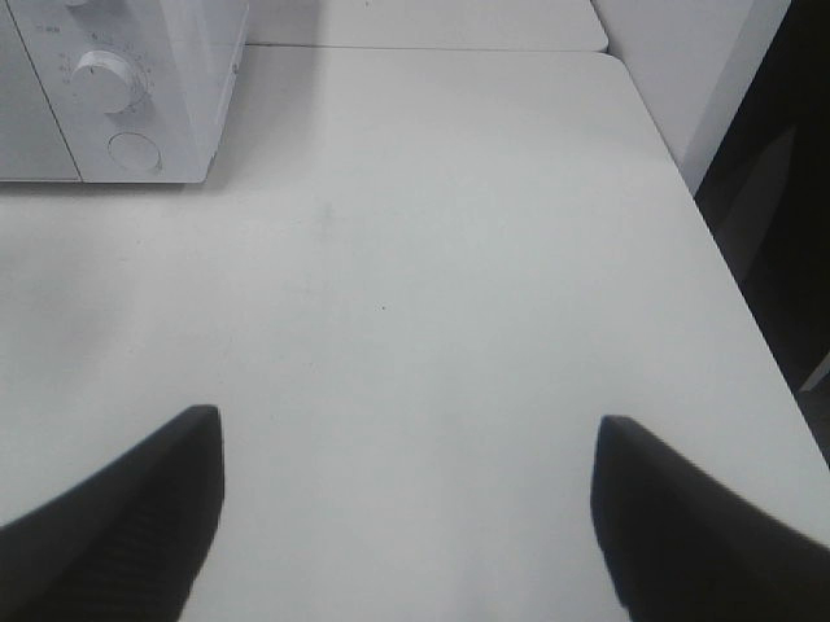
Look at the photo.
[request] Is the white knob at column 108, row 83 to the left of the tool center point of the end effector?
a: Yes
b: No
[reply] a
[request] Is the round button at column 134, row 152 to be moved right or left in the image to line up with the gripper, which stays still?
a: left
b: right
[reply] b
